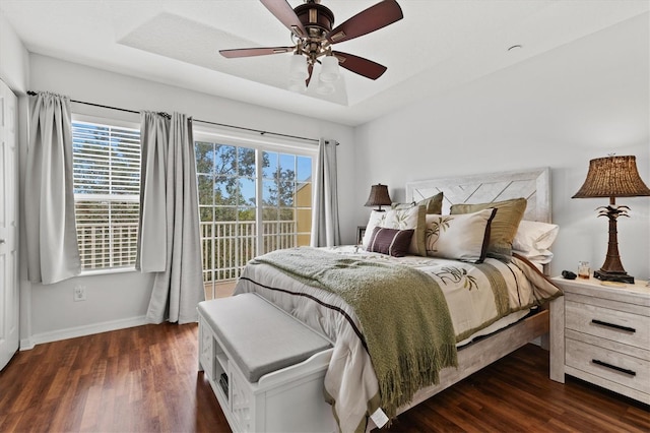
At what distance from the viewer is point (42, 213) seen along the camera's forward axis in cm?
250

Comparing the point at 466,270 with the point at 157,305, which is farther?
the point at 157,305

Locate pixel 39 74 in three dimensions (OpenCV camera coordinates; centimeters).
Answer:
(-248, -123, 260)

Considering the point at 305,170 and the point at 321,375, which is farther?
the point at 305,170

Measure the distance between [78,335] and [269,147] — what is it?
2.79 m

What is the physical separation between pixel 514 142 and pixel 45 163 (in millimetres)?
4116

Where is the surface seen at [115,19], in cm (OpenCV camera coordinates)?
(-155, -145, 222)

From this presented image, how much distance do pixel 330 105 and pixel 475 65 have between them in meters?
1.64

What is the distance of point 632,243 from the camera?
2133 millimetres

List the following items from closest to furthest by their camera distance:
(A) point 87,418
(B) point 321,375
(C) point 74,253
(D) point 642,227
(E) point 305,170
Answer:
(B) point 321,375 < (A) point 87,418 < (D) point 642,227 < (C) point 74,253 < (E) point 305,170

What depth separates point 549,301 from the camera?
2086 mm

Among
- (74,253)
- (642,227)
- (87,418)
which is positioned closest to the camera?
(87,418)

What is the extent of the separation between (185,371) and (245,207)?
2.03 meters

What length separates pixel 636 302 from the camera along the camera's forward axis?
5.55ft

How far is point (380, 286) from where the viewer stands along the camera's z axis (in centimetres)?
150

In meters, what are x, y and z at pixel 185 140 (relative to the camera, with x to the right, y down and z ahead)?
(-1.46, -0.79, 3.14)

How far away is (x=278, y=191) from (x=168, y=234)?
1481mm

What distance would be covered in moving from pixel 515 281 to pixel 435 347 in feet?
3.20

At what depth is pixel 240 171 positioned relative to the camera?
3.73m

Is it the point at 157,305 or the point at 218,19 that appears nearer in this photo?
the point at 218,19

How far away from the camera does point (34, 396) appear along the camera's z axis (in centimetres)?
184

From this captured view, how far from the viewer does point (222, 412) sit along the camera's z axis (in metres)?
1.70

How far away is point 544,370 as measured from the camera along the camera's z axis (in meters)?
2.15
